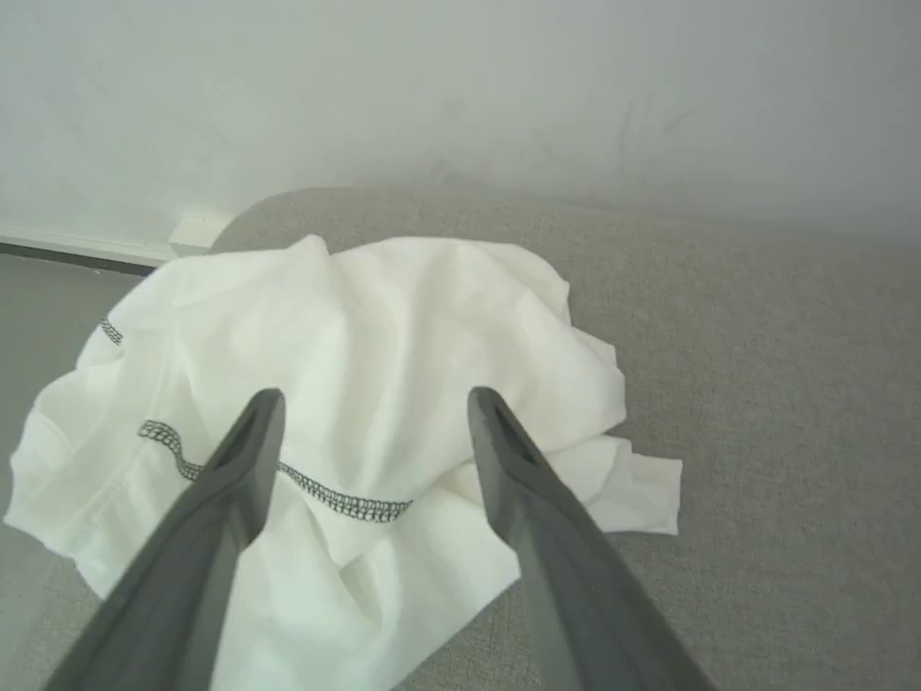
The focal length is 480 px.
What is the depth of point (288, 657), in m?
0.16
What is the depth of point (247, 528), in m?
0.08
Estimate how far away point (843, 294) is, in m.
0.29
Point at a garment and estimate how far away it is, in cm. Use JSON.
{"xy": [377, 317], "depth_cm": 20.7}
